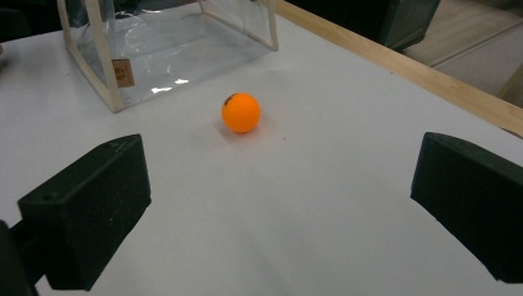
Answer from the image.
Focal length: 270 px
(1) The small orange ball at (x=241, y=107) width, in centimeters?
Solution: 3.8 centimeters
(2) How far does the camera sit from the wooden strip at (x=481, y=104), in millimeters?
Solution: 349 millimeters
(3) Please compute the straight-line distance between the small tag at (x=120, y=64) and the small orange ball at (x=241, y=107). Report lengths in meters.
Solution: 0.141 meters
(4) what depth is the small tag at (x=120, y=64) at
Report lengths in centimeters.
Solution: 28.3 centimeters
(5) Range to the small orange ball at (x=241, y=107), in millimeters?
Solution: 263 millimeters
